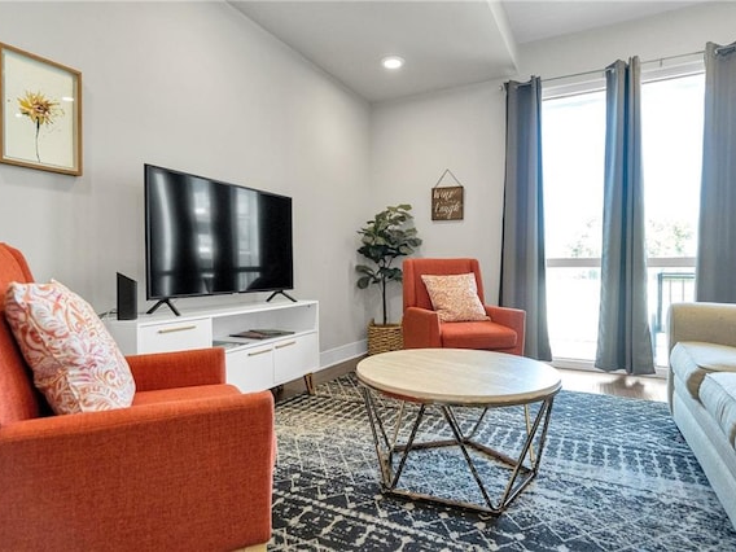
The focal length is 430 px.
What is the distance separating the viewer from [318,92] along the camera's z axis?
12.3ft

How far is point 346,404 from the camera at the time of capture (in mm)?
2704

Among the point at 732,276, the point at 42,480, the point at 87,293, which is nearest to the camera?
the point at 42,480

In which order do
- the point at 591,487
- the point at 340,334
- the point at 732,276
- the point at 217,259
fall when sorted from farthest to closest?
the point at 340,334 → the point at 732,276 → the point at 217,259 → the point at 591,487

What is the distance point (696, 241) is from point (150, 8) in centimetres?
387

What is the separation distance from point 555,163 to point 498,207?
2.00 ft

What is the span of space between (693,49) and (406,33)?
2182 millimetres

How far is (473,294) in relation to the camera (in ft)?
10.6

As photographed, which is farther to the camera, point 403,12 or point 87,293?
point 403,12

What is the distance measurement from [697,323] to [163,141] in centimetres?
304

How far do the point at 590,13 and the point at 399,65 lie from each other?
152 cm

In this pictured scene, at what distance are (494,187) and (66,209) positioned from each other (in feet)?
10.8

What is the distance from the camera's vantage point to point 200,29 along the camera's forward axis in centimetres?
265

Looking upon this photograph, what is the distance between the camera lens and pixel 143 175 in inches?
92.5

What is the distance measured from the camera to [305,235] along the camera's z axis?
361cm

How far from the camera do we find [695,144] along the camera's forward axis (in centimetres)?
329

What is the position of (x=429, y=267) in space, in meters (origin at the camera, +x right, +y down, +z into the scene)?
(0.49, -0.07, 3.44)

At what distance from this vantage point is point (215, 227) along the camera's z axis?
8.31 ft

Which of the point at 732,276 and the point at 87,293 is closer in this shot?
the point at 87,293

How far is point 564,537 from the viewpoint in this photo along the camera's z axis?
1.37 metres

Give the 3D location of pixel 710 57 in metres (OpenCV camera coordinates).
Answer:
(2.48, -1.58, 3.08)

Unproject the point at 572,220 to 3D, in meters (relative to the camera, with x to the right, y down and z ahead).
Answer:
(1.79, -0.48, 3.75)
